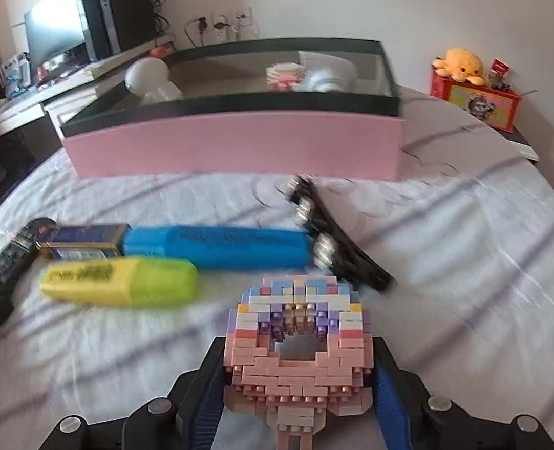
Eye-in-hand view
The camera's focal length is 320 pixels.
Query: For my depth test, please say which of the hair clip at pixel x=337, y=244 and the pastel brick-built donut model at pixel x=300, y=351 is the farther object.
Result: hair clip
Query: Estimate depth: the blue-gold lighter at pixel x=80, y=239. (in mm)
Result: 174
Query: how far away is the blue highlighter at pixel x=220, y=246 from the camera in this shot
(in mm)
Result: 155
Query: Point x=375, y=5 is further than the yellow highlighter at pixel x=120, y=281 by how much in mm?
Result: 831
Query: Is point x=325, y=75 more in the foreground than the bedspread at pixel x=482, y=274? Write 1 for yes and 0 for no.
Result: 0
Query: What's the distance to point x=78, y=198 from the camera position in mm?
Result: 233
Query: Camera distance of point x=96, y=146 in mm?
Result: 235
